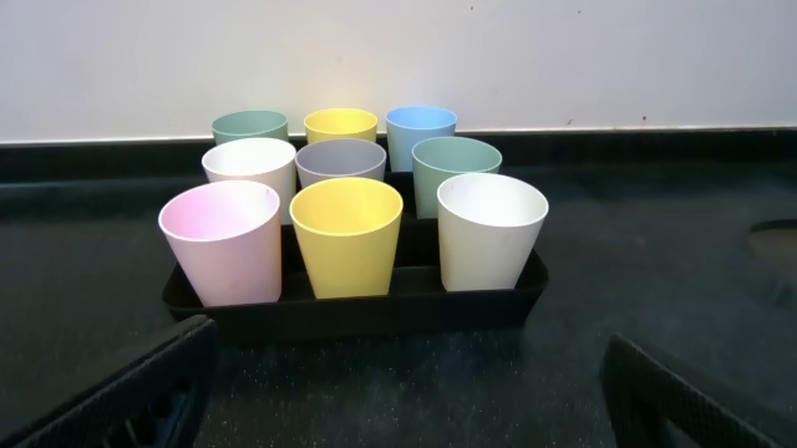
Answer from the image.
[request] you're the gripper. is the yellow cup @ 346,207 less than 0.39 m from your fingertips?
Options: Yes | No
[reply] Yes
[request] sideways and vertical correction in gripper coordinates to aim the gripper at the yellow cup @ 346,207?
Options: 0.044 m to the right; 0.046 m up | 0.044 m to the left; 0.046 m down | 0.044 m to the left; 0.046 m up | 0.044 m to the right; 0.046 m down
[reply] 0.044 m to the left; 0.046 m down
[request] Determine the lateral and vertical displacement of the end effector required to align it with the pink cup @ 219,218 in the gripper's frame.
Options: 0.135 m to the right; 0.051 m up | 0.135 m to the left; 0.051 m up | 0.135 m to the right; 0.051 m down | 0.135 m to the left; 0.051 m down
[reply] 0.135 m to the left; 0.051 m down
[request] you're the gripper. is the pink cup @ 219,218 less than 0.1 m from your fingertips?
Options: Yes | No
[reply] No
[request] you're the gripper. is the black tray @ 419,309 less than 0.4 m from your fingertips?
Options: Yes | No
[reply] Yes
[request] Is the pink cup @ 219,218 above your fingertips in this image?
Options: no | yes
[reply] yes
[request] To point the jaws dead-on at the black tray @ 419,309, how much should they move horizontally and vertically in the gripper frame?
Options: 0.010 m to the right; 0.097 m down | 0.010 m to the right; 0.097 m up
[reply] 0.010 m to the right; 0.097 m down
